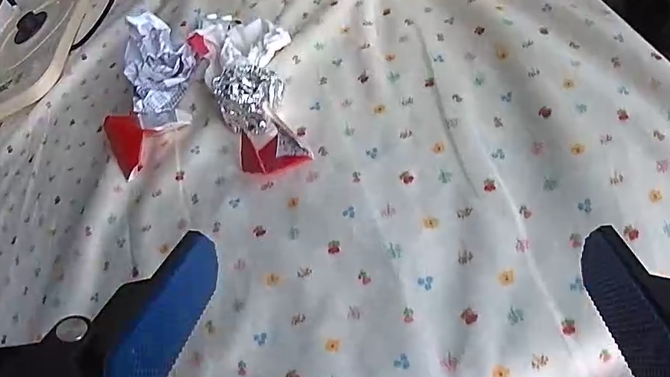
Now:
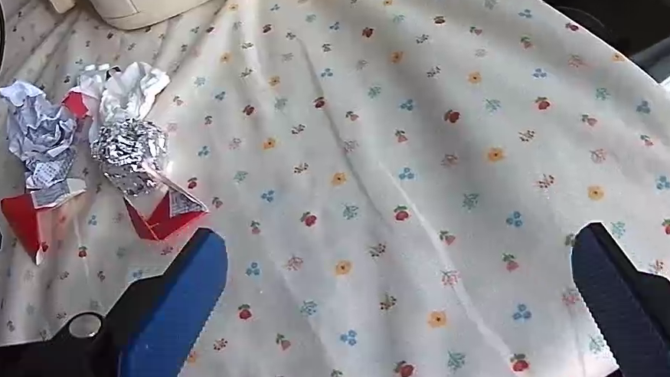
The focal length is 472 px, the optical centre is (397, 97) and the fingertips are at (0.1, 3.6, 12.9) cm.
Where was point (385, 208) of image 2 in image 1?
[476, 179]
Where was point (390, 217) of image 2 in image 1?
[479, 187]
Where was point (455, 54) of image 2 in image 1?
[554, 61]
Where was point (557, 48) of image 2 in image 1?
[640, 71]
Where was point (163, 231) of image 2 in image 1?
[270, 166]
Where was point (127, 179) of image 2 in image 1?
[240, 118]
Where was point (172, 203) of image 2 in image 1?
[280, 145]
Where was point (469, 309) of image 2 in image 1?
[534, 274]
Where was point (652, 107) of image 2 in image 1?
out of view
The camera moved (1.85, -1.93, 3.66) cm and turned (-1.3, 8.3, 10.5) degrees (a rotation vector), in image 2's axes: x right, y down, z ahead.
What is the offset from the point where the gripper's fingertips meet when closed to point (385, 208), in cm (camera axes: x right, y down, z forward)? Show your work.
Match in image 1: (476, 179)
Lens distortion: small
With the camera's turn undone = (476, 179) rotated by (1.3, -8.3, -10.5) degrees = (419, 158)
Shift in y = 158 - 208 = -50 px
Pixels from centre = 158 - 97 = 61 px
Depth = (focal length × move down - pixels from centre × move ahead) / shift = (472 × (-1.93) - 61 × 3.66) / (-50) = (-910.96 - 223.26) / (-50) = -1134.22 / (-50) = 22.7 cm
Right of the camera = (x - centre x) × depth / focal length = (385 - 397) × 22.7 / 472 = -0.6 cm
Down from the camera = (y - centre y) × depth / focal length = (208 - 97) × 22.7 / 472 = 5.3 cm
From the fingertips = (right, down, depth) - fingertips = (-0.6, 5.3, 22.7) - (0.1, 3.6, 12.9) = (-0.7, 1.7, 9.8) cm
Is that point where the fingertips would close? no
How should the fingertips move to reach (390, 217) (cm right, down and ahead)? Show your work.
Match in image 1: (479, 187)
Lens distortion: small
With the camera's turn undone = (479, 187) rotated by (1.3, -8.3, -10.5) degrees = (424, 165)
Shift in y = 165 - 217 = -52 px
Pixels from centre = 165 - 97 = 68 px
Depth = (focal length × move down - pixels from centre × move ahead) / shift = (472 × (-1.93) - 68 × 3.66) / (-52) = (-910.96 - 248.88) / (-52) = -1159.84 / (-52) = 22.3 cm
Right of the camera = (x - centre x) × depth / focal length = (390 - 397) × 22.3 / 472 = -0.3 cm
Down from the camera = (y - centre y) × depth / focal length = (217 - 97) × 22.3 / 472 = 5.7 cm
From the fingertips = (right, down, depth) - fingertips = (-0.3, 5.7, 22.3) - (0.1, 3.6, 12.9) = (-0.4, 2.1, 9.4) cm
Is that point where the fingertips would close? no
